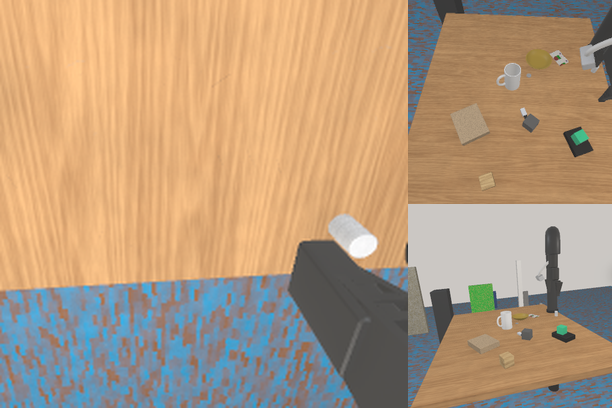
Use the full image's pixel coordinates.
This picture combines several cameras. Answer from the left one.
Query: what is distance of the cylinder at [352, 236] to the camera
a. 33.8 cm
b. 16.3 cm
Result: a
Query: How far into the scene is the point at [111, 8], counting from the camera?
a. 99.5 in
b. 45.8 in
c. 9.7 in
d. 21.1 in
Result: c
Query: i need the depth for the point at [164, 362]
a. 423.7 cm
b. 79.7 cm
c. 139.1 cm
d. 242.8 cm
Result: c
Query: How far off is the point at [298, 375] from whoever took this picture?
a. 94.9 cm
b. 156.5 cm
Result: b
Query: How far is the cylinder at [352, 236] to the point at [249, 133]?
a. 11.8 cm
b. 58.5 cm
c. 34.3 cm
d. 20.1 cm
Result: a
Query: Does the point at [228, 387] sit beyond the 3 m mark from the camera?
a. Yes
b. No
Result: b
